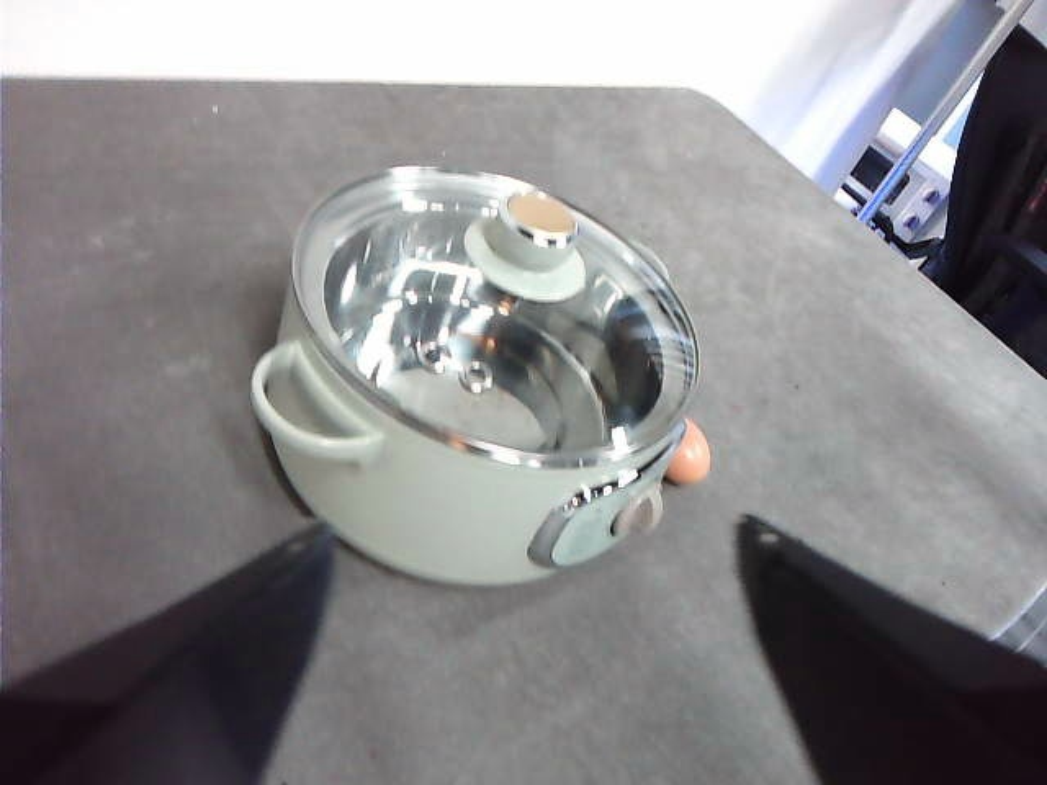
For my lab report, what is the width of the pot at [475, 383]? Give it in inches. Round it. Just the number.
9
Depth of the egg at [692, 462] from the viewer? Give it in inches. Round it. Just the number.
21
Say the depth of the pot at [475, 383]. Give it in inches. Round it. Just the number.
21
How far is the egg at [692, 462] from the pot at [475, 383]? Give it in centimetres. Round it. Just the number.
17
